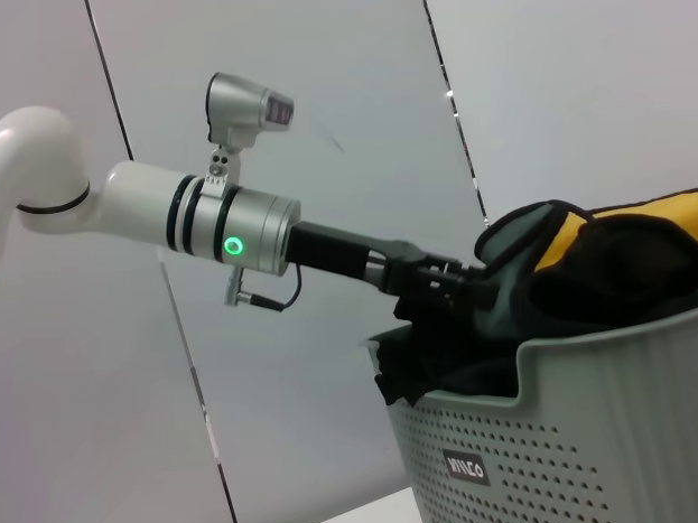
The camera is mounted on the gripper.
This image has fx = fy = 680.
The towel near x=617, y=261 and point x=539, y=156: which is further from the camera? point x=539, y=156
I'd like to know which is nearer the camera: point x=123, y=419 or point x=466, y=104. point x=123, y=419
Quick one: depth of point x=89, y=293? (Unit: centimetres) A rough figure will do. 72
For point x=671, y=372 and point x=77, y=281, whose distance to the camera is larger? point x=77, y=281
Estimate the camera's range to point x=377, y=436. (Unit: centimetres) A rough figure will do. 80
